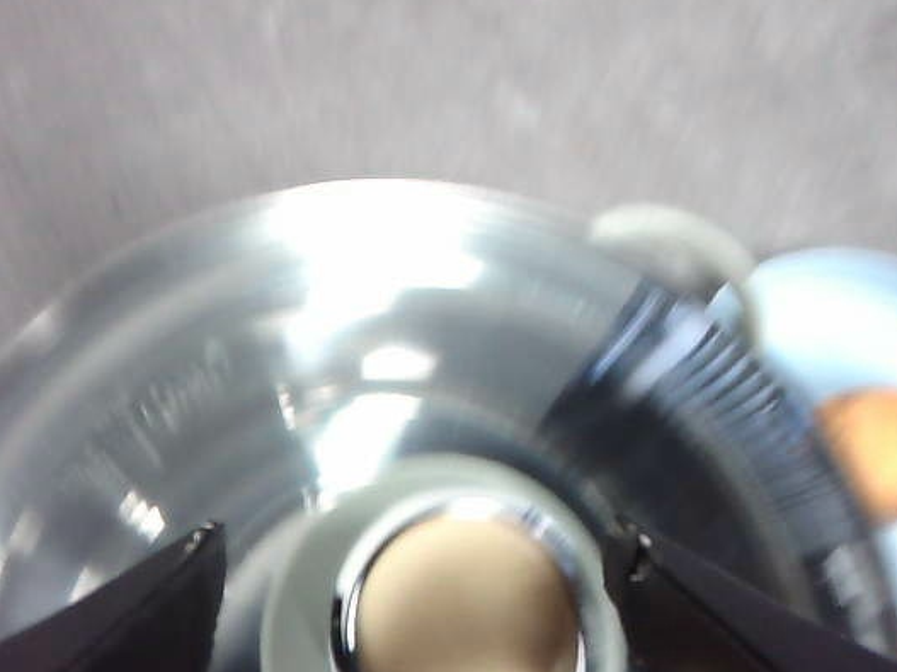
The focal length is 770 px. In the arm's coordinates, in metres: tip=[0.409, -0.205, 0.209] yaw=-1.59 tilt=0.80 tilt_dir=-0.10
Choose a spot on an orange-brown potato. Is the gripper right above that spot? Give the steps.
Orange-brown potato: pixel (887, 436)
Going straight down, the gripper lands at: (417, 543)
Offset right in the picture ≈ 0.196 m
Offset up in the picture ≈ 0.079 m
Picture right, in the arm's axes = (cos(yaw), sin(yaw)) = (cos(-1.59), sin(-1.59)) = (-0.019, -1.000)
Picture up, in the arm's axes = (-sin(yaw), cos(yaw)) = (1.000, -0.019)
Move = offset right · picture right + offset up · picture up = 0.196 · (-0.019, -1.000) + 0.079 · (1.000, -0.019) = (0.075, -0.198) m
Goal = tip + move = (0.409, -0.205) + (0.075, -0.198) = (0.484, -0.403) m
Length of the move = √(0.075² + (-0.198)²) = 0.212 m
Lined up (within 0.02 m)? 0.212 ≥ 0.02, so no
